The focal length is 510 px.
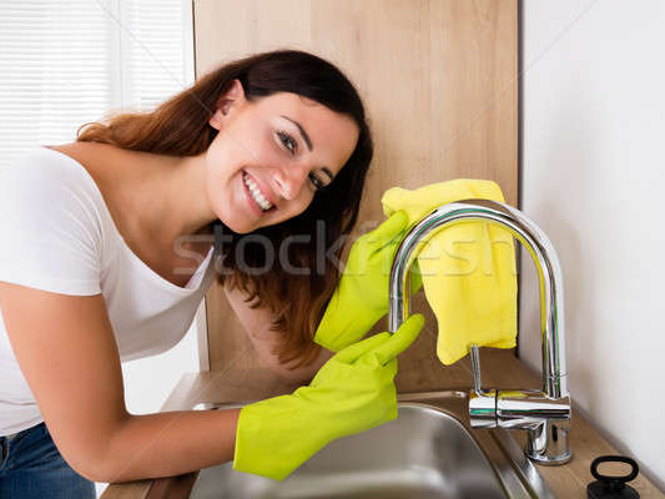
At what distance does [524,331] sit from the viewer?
96 cm

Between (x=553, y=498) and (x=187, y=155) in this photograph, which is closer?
(x=553, y=498)

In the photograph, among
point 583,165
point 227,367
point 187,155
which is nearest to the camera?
point 583,165

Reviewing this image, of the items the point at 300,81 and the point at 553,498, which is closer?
the point at 553,498

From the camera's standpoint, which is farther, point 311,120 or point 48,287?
point 311,120

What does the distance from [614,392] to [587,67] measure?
429 millimetres

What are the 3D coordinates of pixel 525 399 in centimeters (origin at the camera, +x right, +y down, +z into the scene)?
(21, 16, 55)

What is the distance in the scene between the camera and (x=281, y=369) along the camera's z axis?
949mm

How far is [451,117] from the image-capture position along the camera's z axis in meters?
0.96

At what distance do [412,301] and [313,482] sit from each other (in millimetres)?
388

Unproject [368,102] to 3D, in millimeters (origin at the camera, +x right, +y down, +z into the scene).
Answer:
(69, -278, 962)

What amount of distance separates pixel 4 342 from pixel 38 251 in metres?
0.24

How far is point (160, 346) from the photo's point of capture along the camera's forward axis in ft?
2.98

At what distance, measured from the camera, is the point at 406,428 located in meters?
0.81

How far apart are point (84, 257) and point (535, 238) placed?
49 cm

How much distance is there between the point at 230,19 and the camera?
3.09ft

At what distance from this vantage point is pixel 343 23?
37.2 inches

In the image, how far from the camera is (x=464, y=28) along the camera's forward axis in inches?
37.4

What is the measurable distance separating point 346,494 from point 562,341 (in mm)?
427

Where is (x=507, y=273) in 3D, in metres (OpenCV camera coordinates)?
(0.23, 0.03, 0.67)

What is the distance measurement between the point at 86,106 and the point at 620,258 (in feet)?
4.04

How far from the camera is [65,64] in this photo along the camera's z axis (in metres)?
1.28

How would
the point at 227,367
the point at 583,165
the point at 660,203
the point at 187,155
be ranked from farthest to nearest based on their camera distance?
1. the point at 227,367
2. the point at 187,155
3. the point at 583,165
4. the point at 660,203
